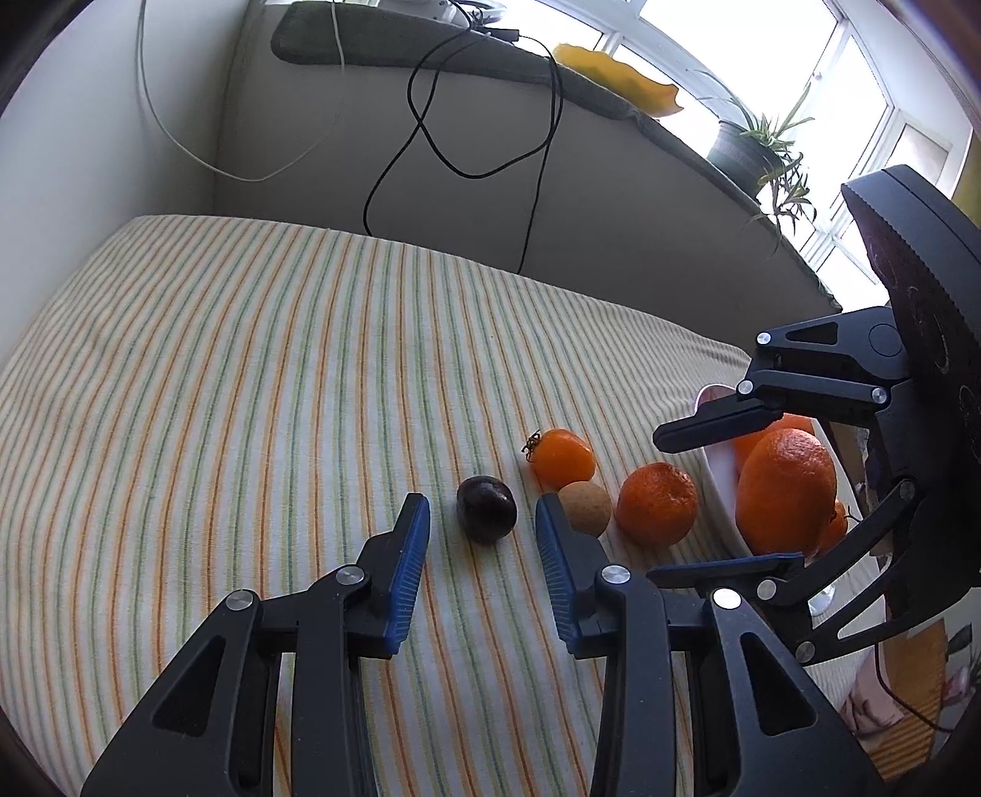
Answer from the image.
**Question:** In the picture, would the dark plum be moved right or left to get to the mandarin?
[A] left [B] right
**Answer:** [B]

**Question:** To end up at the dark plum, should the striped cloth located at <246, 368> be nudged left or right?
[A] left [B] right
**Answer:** [B]

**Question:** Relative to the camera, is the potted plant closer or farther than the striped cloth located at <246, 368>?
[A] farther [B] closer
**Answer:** [A]

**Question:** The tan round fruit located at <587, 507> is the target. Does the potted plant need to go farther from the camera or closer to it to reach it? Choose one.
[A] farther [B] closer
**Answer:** [B]

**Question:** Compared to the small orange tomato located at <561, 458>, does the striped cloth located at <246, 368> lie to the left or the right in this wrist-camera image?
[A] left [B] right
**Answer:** [A]

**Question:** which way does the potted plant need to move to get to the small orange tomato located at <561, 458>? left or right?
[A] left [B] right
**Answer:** [A]

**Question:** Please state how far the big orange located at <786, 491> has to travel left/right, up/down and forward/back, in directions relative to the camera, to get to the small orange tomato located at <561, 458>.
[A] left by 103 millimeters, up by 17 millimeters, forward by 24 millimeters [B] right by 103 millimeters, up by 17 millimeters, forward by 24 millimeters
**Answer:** [A]

